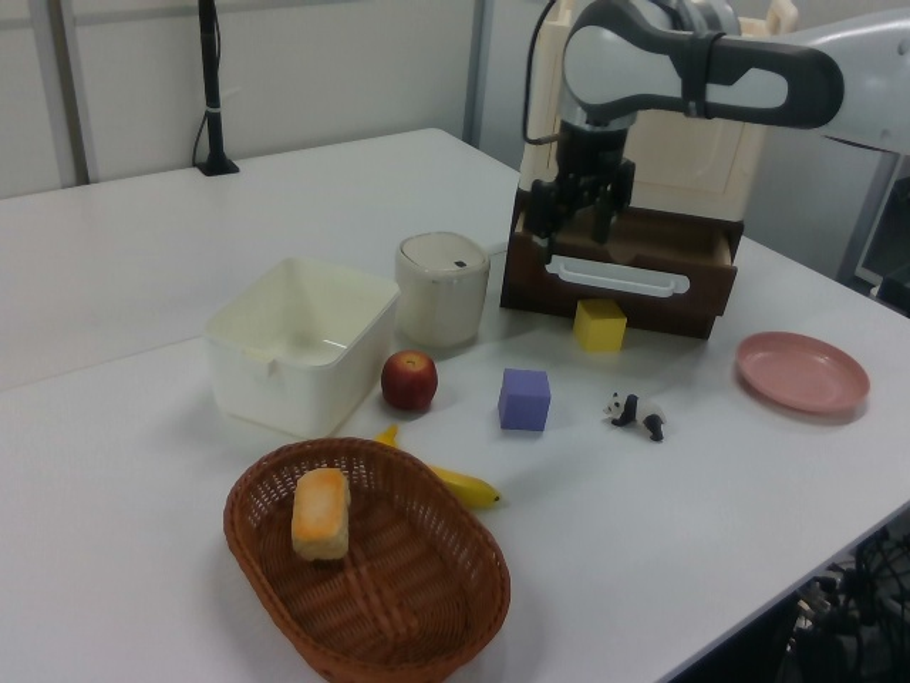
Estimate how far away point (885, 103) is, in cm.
62.5
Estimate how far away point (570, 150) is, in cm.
93.2
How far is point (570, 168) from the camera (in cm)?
94.1
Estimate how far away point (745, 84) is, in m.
0.666
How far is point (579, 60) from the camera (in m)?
0.754
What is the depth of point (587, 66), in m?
0.749
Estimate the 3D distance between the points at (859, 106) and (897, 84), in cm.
2.8
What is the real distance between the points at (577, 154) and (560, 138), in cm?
2.9
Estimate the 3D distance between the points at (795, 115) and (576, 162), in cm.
30.9
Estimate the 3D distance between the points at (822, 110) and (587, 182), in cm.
35.3
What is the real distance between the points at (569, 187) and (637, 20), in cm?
24.8
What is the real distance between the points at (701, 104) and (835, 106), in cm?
10.3
